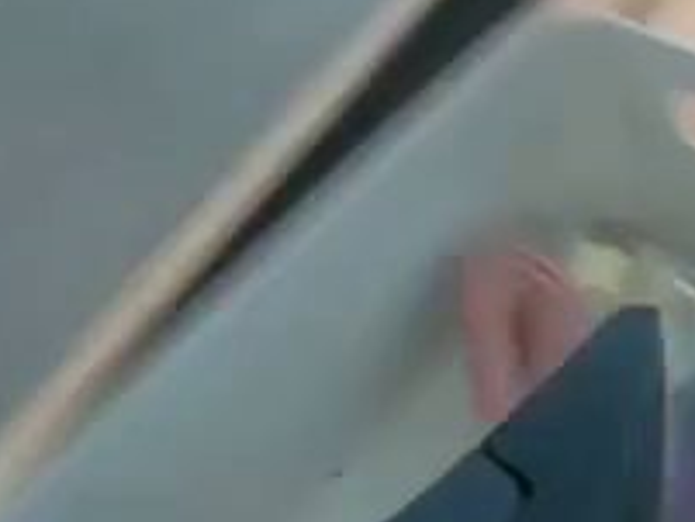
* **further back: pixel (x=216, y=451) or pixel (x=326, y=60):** pixel (x=326, y=60)
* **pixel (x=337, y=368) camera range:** 294 mm
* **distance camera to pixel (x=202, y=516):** 284 mm
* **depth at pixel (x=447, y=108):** 277 mm
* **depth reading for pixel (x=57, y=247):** 1647 mm
